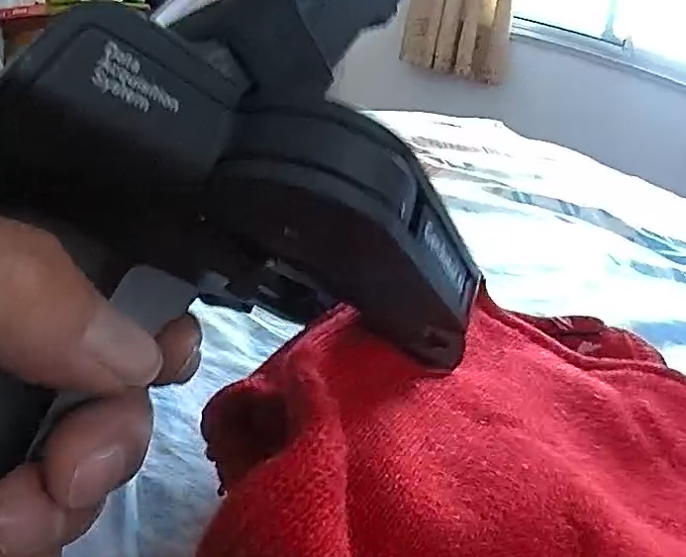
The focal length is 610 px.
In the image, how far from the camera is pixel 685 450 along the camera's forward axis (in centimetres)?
19.4

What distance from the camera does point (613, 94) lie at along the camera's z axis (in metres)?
1.885

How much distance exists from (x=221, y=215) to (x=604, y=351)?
0.749 feet

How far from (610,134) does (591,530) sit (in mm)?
2052

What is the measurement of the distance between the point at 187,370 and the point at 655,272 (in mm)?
478

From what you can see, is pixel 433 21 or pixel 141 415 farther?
pixel 433 21

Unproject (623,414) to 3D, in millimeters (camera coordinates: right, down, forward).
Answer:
(103, 44, 203)

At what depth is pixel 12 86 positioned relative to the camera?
0.221ft

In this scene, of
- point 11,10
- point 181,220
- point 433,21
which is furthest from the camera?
point 433,21

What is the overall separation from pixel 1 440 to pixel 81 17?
2.64 inches

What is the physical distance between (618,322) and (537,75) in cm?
190.7

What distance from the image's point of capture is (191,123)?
0.278 feet

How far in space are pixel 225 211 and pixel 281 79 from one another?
0.028 metres

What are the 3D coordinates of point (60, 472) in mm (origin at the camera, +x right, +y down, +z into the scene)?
(-46, 29, 87)

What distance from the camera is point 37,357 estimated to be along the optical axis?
7.9 centimetres

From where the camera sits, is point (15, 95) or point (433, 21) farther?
point (433, 21)

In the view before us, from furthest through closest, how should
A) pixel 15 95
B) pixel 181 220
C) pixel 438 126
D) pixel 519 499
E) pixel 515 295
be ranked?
pixel 438 126, pixel 515 295, pixel 519 499, pixel 181 220, pixel 15 95

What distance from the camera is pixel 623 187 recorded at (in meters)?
0.944

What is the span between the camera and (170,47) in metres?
0.084

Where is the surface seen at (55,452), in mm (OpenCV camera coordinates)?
(-47, 26, 88)

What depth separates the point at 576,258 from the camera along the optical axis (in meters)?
0.454

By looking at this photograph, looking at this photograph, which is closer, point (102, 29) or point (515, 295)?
point (102, 29)

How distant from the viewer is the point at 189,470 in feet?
0.566
